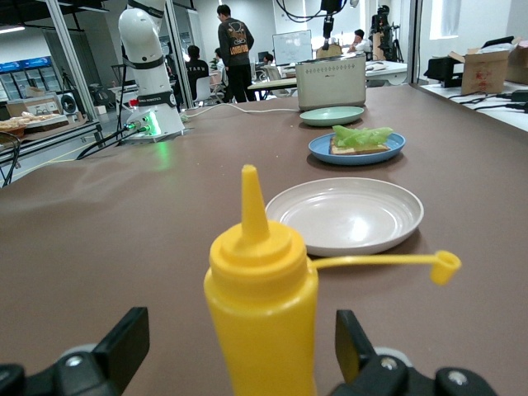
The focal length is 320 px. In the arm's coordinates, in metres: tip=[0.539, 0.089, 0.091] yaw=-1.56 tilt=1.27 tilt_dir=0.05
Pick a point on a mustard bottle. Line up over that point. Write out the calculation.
Mustard bottle: at (260, 309)
Going straight down, the gripper lands: below the picture
Gap right in the picture ≈ 0.014 m
Gap up in the picture ≈ -0.040 m (measured in the arm's xy plane; from this camera angle, the point appears above the landing spot)
Picture right, in the arm's axes = (cos(yaw), sin(yaw)) = (cos(-1.56), sin(-1.56)) = (0.011, -1.000)
Picture up, in the arm's axes = (-sin(yaw), cos(yaw)) = (1.000, 0.011)
Move = gap right × picture right + gap up × picture up = 0.014 × (0.011, -1.000) + (-0.040) × (1.000, 0.011) = (-0.040, -0.014) m
Target = tip + move = (0.539, 0.089) + (-0.040, -0.014) = (0.499, 0.075) m
Distance to move = √((-0.040)² + (-0.014)²) = 0.042 m
Lined up before moving (within 0.02 m)? 0.042 ≥ 0.02, so no
